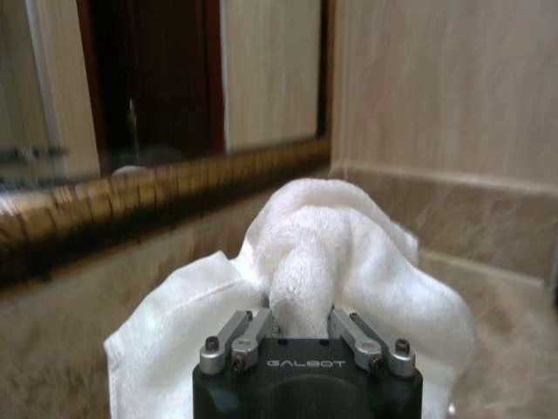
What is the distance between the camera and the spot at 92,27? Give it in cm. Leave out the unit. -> 113.3
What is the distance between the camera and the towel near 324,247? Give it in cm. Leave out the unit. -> 20.7
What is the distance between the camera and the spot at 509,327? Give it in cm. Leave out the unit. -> 39.2
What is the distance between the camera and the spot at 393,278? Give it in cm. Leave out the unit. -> 22.9
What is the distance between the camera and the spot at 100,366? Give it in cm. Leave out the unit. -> 24.4
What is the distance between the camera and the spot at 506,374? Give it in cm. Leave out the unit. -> 32.5
